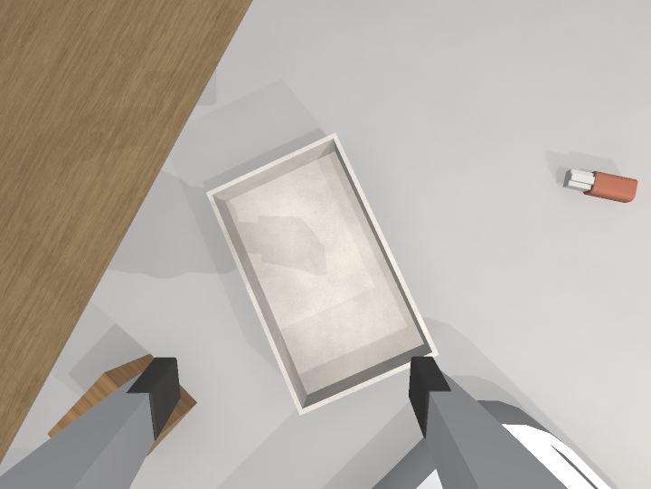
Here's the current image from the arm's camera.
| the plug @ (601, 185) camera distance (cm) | 25 |
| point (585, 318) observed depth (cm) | 25 |
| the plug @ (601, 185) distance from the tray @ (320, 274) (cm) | 20 |
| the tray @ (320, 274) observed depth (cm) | 27 |
